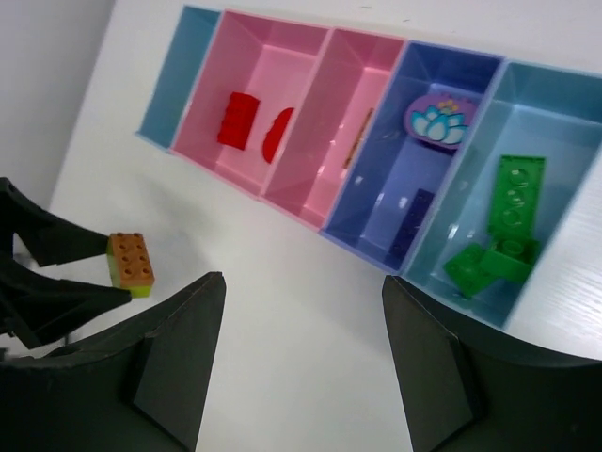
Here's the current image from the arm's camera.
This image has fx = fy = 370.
- Which way in the image should the green brick seen at (517, 188) be dragged so it ends up nearer the orange lego seen at (130, 268), left or right?
- left
- Suppose wrapping paper unrolled sideways across the frame reached the orange lego seen at (130, 268) first and the green brick seen at (517, 188) second. Which edge, left or right, did it start at?
- left
- If you scatter-plot the objects' pixel coordinates on matplotlib's default y-up axes without inverting them, which of the green brick seen at (517, 188) or the orange lego seen at (130, 268) is plotted higher?
- the orange lego
